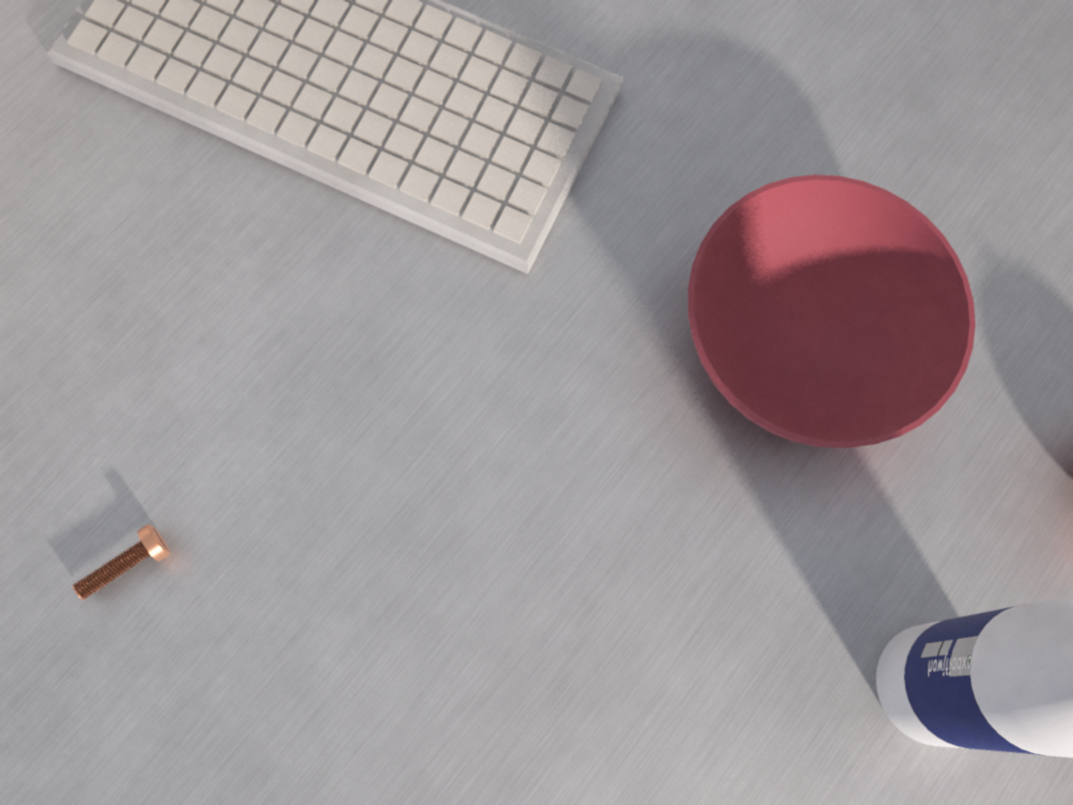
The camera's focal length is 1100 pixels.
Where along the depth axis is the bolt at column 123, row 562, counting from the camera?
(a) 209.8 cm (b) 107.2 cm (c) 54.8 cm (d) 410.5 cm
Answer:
c
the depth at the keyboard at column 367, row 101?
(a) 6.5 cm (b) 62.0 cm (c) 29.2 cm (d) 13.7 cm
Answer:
b
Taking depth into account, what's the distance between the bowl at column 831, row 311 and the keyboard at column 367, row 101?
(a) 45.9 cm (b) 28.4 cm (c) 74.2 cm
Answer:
b
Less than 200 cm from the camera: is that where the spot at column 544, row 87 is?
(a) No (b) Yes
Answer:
b
